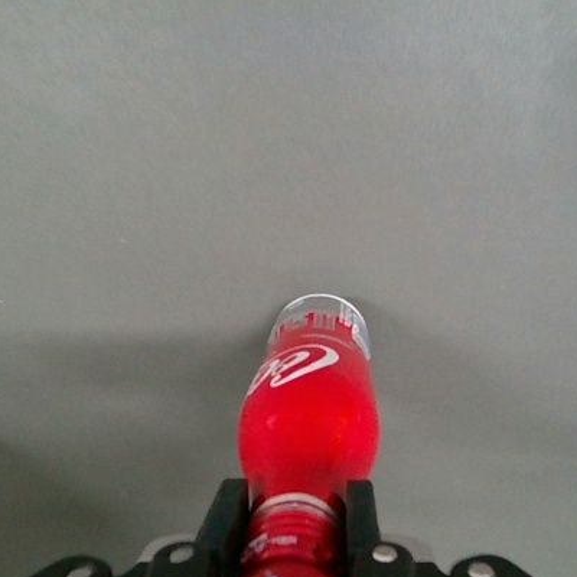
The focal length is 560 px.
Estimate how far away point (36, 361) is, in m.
0.336
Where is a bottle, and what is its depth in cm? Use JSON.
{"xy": [309, 414], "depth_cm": 16.9}
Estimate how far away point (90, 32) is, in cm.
28.6
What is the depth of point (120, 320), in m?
0.327
